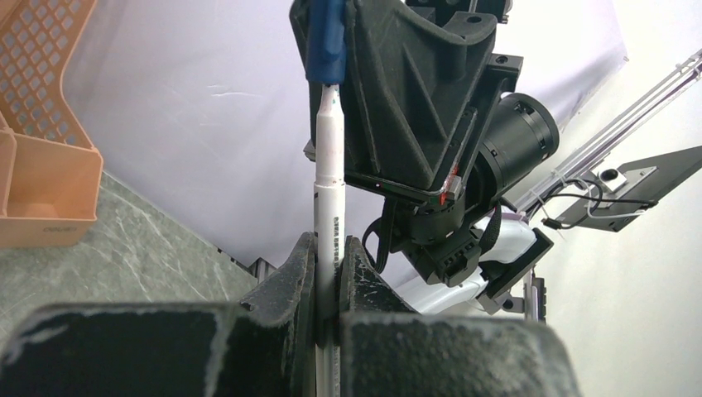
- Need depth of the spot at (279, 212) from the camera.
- 66.3 centimetres
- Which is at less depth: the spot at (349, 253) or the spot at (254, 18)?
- the spot at (349, 253)
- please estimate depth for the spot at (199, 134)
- 58.2 centimetres
